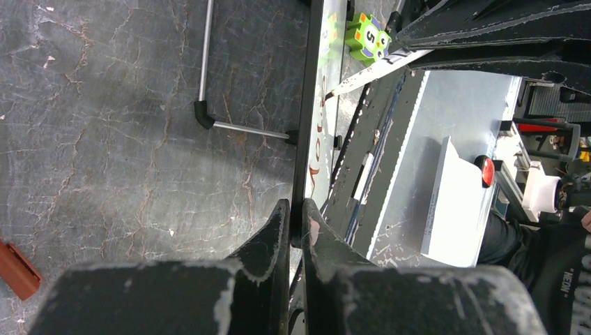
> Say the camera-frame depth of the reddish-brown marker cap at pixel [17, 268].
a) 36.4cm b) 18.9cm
b)
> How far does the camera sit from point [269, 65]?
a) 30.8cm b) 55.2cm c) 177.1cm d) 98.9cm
a)
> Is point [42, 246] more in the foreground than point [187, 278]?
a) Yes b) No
b)
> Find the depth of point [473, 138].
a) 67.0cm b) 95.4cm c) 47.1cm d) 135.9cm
a)
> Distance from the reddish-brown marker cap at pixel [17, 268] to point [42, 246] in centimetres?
1.8cm
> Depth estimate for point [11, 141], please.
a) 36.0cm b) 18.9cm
b)
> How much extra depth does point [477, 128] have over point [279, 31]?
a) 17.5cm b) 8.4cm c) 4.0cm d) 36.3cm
d)
